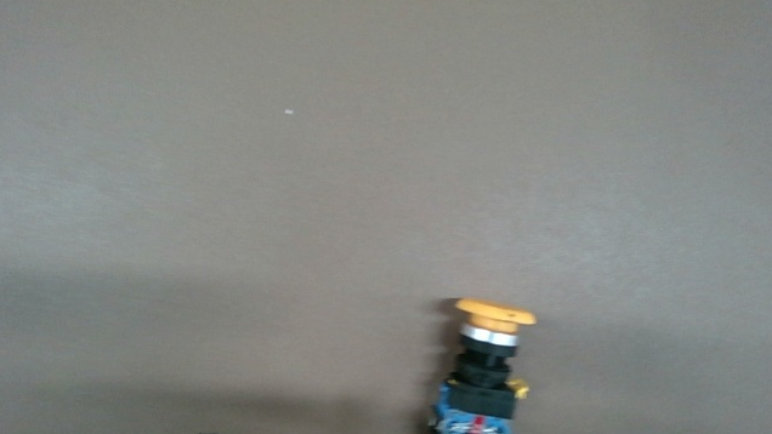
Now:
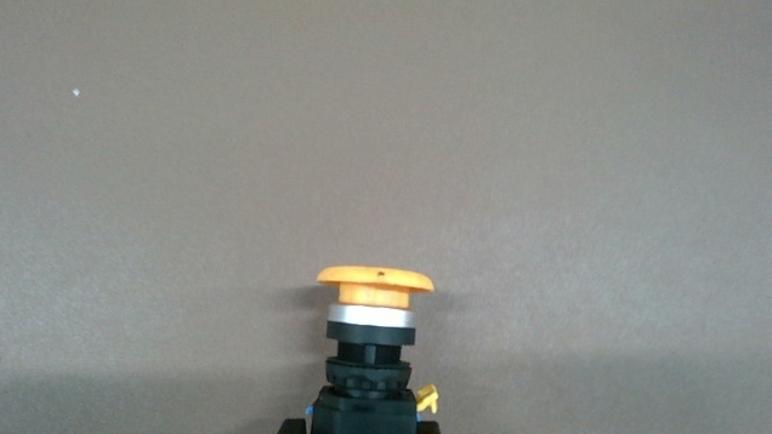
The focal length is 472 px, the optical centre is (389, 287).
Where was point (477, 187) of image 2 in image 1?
[566, 238]
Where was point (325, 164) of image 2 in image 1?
[466, 212]
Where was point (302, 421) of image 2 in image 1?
[437, 385]
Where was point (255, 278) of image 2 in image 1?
[412, 288]
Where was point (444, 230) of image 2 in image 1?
[540, 267]
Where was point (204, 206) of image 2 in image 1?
[382, 235]
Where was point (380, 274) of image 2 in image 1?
[512, 306]
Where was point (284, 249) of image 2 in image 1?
[433, 269]
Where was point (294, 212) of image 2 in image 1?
[442, 245]
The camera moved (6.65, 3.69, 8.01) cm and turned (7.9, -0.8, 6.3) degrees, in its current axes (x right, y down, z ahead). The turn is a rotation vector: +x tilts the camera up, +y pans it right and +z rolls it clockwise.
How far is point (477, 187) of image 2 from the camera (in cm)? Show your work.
In image 1: (566, 238)
Lens distortion: small
Corrected for the turn = (566, 238) rotated by (-7.9, 0.8, -6.3) degrees = (569, 284)
Disparity in y = 284 - 187 = 97 px
Pixels from centre = 284 - 287 = -3 px
Depth = (focal length * move down - pixels from centre * move ahead) / disparity = (472 * 3.69 - (-3) * 8.01) / 97 = (1741.68 - (-24.03)) / 97 = 1765.71 / 97 = 18.2 cm
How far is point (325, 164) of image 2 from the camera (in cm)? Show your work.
In image 1: (466, 212)
Lens distortion: small
Corrected for the turn = (466, 212) rotated by (-7.9, 0.8, -6.3) degrees = (467, 269)
Disparity in x = 467 - 325 = 142 px
Pixels from centre = 467 - 389 = 78 px
Depth = (focal length * move right - pixels from centre * move ahead) / disparity = (472 * 6.65 - 78 * 8.01) / 142 = (3138.8 - 624.78) / 142 = 2514.02 / 142 = 17.7 cm
